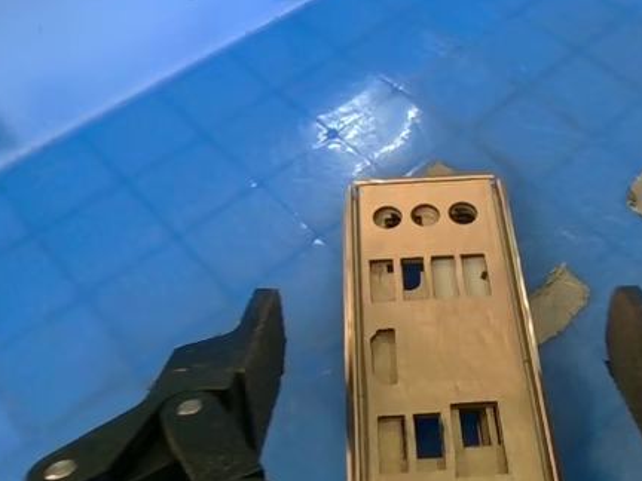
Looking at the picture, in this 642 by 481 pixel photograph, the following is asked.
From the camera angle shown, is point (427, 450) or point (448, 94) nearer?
point (427, 450)

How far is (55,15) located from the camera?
0.730ft

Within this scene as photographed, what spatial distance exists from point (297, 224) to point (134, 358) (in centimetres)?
6.3

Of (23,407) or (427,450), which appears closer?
(427,450)

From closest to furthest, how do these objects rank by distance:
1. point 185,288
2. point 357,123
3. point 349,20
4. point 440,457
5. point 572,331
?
point 440,457 < point 572,331 < point 185,288 < point 357,123 < point 349,20

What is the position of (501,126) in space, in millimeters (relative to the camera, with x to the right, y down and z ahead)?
(63, -40, 222)

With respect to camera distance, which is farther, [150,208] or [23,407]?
[150,208]

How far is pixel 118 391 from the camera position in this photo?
0.596ft

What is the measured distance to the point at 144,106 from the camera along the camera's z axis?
249 mm

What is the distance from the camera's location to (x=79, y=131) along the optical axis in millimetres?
245

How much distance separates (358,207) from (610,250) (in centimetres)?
7.7

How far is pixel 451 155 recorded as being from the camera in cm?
21.7

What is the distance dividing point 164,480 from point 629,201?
16.0cm

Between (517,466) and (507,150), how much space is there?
0.113 m

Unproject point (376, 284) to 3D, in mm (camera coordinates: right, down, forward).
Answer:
(16, 12, 177)

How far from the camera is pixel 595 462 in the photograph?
5.97 inches

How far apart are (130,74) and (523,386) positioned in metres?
0.180

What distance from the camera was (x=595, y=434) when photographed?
155 millimetres

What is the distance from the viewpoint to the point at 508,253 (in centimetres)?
17.4

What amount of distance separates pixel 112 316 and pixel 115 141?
7.3 centimetres

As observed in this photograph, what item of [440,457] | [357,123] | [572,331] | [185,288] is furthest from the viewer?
[357,123]

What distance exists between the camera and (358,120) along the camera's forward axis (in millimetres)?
233

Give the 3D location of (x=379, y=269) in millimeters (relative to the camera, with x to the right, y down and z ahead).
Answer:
(17, 8, 179)
